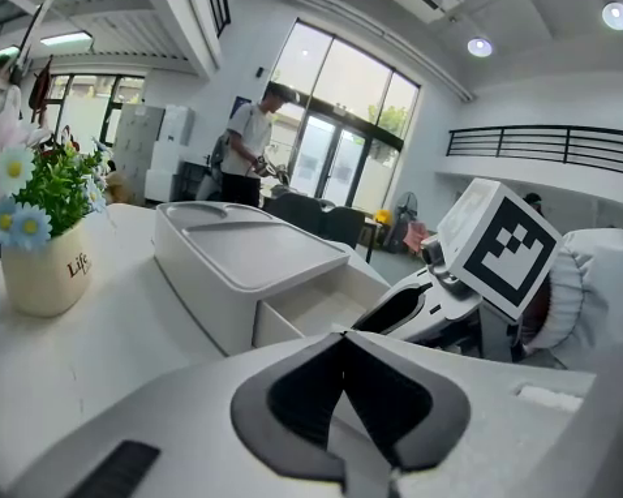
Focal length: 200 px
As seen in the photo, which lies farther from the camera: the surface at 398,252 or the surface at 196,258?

the surface at 398,252

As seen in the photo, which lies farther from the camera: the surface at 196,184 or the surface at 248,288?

the surface at 196,184

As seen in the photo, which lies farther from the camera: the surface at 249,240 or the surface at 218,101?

the surface at 218,101

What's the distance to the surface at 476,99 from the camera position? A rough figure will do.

3.2 m

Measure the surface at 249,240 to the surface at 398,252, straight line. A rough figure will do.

4.9 m

